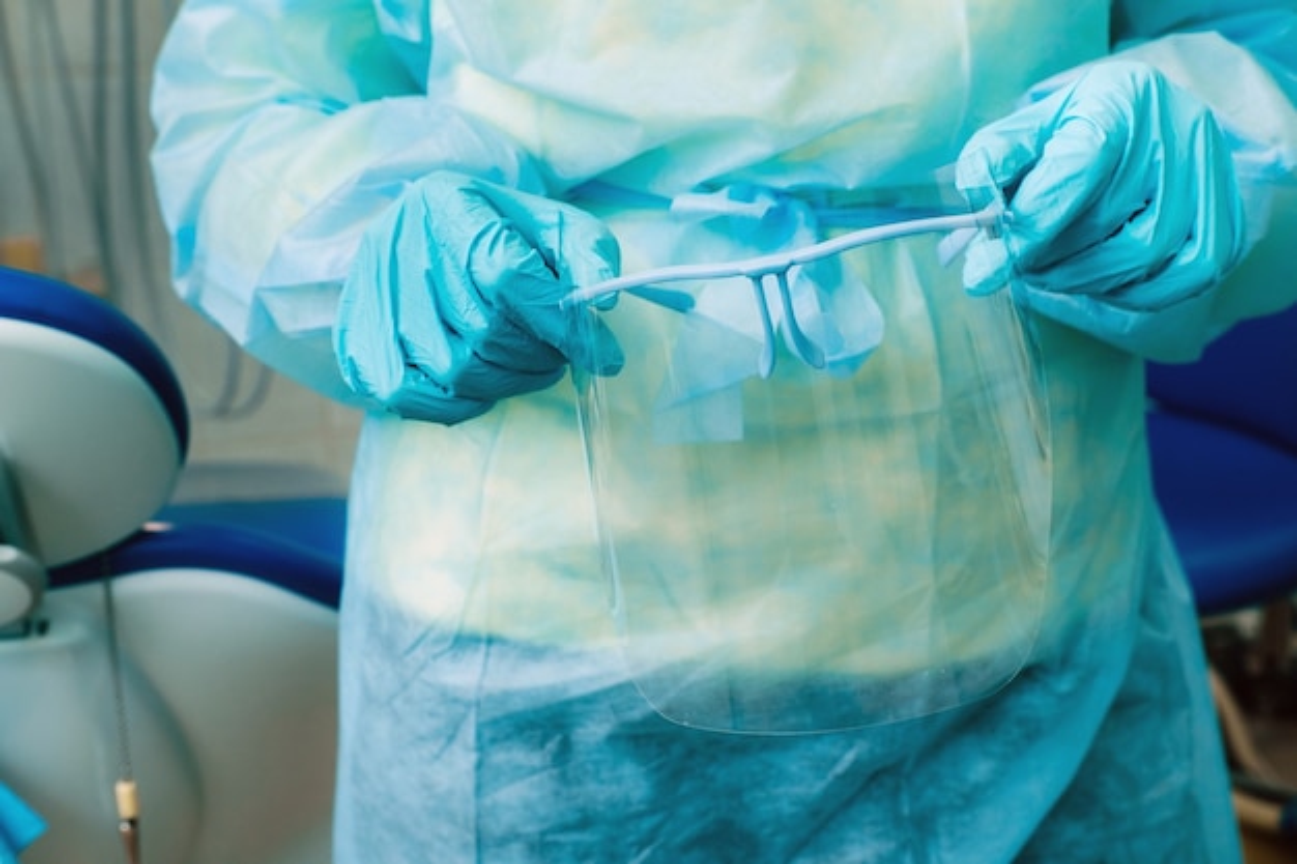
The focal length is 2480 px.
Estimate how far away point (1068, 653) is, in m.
1.02
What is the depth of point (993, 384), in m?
0.94
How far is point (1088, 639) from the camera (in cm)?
102.6
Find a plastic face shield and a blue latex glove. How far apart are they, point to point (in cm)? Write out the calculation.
Plastic face shield: at (819, 485), depth ≈ 93.5 cm
Blue latex glove: at (1107, 202), depth ≈ 92.5 cm
Gap across the image ≈ 15.1 cm
Depth gap = 93.5 - 92.5 = 1.0 cm
Straight-line distance = √(gap across the image² + depth gap²) = √(15.1² + 1.0²) = 15.1 cm
